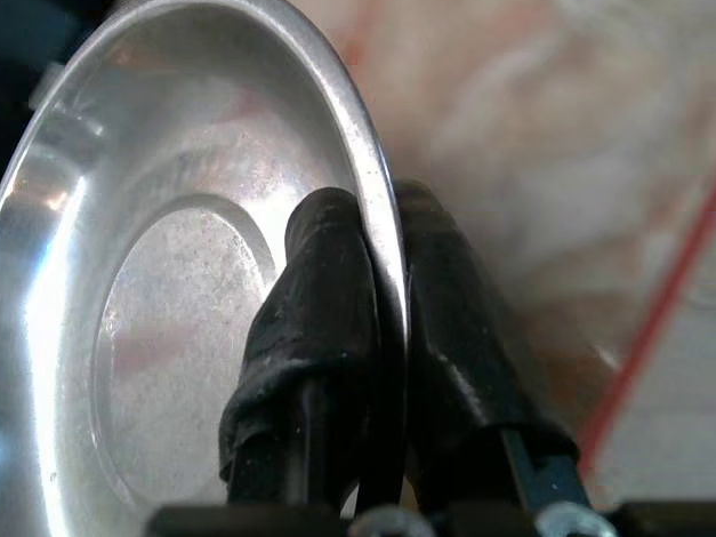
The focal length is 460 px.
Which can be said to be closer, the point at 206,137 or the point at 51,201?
the point at 206,137

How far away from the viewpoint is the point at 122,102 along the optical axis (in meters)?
0.157

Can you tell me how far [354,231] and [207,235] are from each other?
85 mm

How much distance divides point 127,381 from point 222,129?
89 millimetres

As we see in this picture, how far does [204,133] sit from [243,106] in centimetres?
2.2

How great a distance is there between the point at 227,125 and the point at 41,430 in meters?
0.138

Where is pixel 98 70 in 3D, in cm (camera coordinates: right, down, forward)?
(-8.6, -6.6, 15.0)

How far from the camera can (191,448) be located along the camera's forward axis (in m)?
0.127

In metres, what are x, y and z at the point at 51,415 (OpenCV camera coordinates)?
(-0.118, 0.057, 0.177)

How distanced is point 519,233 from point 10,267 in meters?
0.193

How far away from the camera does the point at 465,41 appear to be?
0.590ft

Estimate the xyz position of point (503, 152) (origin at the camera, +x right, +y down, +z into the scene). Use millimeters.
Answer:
(48, -39, 152)

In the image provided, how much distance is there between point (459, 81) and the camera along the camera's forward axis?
0.177 m

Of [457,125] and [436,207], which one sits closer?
[436,207]

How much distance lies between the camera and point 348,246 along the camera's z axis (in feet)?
0.215

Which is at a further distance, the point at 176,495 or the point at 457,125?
the point at 457,125

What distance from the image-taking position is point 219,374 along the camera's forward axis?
0.125 m

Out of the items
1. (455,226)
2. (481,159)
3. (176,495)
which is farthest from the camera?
(481,159)

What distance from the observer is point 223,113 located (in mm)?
138

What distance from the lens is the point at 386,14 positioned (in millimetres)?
221

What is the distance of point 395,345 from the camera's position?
0.063 m

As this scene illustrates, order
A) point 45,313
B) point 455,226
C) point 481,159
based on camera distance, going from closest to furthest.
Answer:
point 455,226 < point 481,159 < point 45,313

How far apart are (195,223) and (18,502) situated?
0.119 meters
